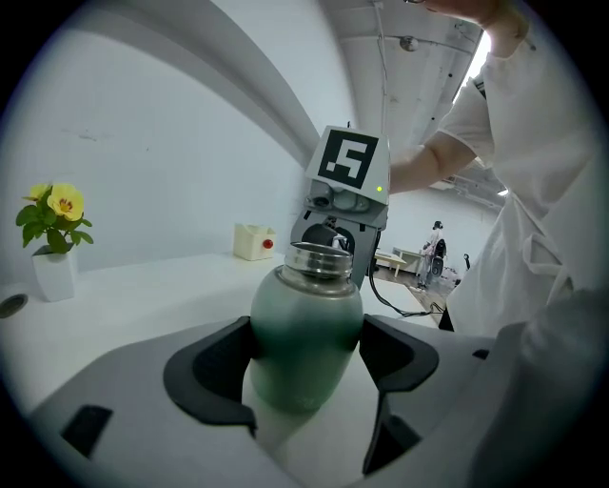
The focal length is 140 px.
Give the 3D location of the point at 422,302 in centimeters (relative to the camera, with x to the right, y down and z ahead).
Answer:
(205.0, 102.7, 196.6)

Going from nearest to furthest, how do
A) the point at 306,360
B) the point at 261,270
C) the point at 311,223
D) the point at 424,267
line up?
1. the point at 306,360
2. the point at 311,223
3. the point at 261,270
4. the point at 424,267

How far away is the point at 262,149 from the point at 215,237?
48.7cm

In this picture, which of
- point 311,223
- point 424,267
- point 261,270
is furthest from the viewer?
point 424,267

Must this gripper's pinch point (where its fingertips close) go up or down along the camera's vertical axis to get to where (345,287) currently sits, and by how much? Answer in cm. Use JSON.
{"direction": "up", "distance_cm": 2.5}

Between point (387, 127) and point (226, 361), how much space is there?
157.58 inches

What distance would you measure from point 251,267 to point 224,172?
39.2 cm

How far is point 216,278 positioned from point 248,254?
179 mm

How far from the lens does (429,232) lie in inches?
132.18

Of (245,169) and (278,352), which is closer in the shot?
(278,352)

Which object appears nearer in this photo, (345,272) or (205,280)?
(345,272)

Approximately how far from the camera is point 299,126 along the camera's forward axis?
0.737 metres

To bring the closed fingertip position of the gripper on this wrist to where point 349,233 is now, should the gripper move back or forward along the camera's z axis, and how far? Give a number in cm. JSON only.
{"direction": "forward", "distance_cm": 6.2}

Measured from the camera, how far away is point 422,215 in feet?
11.288

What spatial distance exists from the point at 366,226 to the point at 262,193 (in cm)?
67.6

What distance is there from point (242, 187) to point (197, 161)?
0.228 meters

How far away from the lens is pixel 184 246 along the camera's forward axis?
0.406 meters

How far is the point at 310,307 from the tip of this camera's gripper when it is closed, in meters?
0.035

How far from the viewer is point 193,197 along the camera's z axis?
403mm

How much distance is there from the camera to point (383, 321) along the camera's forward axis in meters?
0.089

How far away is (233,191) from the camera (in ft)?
1.810

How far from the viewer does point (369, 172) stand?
12.7 centimetres

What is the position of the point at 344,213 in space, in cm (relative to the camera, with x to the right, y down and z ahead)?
(4.9, -3.6, 16.9)

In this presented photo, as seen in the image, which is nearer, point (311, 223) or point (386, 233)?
point (311, 223)

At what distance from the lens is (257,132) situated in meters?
0.569

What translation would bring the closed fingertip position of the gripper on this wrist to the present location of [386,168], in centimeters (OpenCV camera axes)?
(7.2, -12.7, 0.9)

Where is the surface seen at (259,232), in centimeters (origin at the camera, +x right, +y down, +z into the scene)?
(-16.5, -4.1, 50.7)
